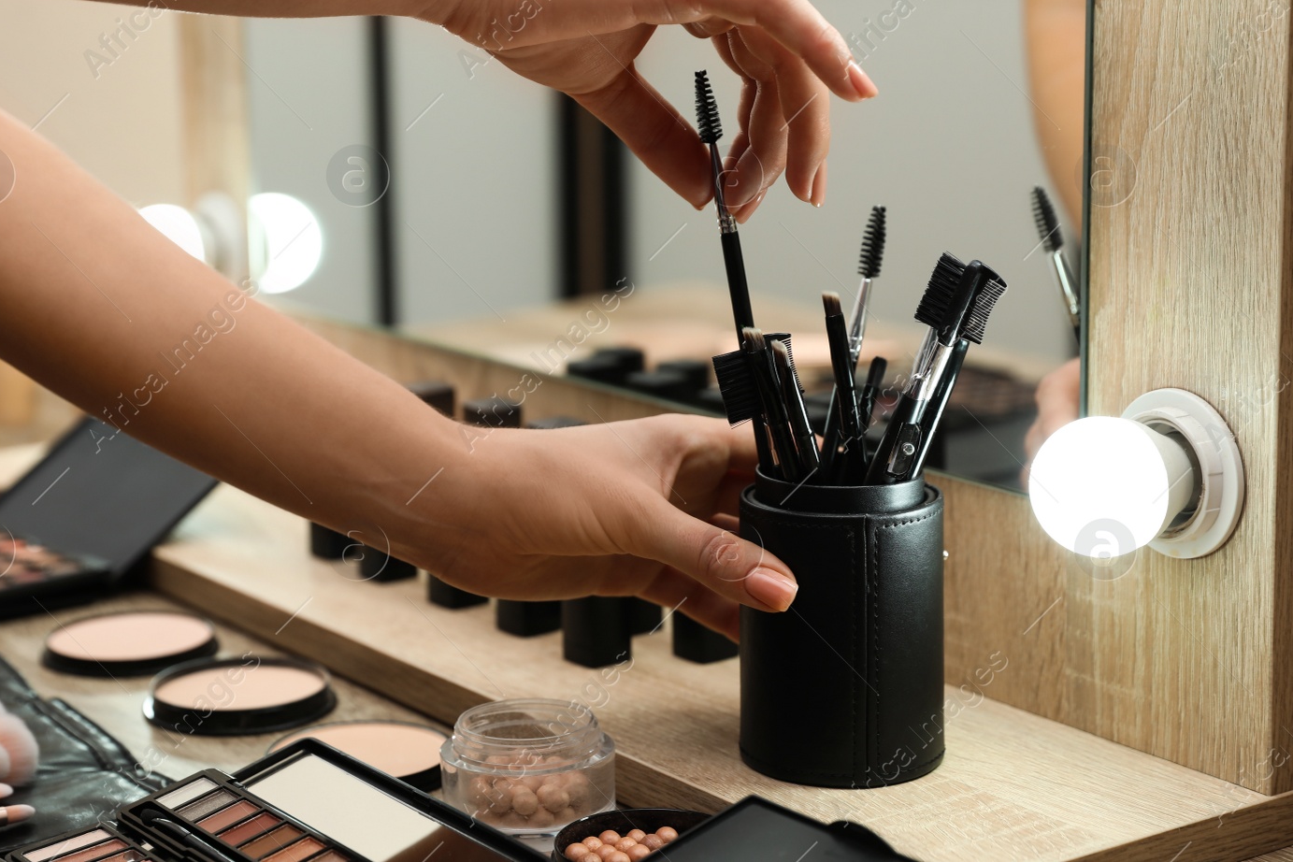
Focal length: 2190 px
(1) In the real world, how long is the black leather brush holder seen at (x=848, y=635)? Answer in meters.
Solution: It's 0.092 m long.
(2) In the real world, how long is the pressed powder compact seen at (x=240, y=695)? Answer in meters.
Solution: It's 0.069 m long.
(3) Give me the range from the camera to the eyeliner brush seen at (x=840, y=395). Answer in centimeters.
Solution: Roughly 68.6 cm.
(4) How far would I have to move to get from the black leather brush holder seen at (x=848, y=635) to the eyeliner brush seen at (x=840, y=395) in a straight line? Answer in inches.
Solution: Around 2.9 in, point to point.
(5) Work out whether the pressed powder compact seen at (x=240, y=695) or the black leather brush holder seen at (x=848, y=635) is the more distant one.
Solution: The pressed powder compact, by depth.
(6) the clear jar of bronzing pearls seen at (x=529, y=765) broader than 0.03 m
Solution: Yep
